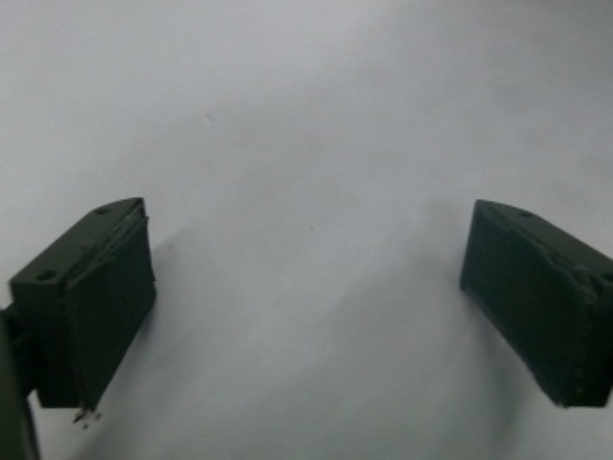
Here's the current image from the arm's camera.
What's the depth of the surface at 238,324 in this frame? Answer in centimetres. 10.0 cm
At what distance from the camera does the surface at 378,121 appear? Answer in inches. 5.0 in
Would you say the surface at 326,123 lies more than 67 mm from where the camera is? yes
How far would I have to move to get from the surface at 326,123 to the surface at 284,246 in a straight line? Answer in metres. 0.042 m
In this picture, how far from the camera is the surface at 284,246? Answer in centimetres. 10.9 cm
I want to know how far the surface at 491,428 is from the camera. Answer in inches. 3.7 in
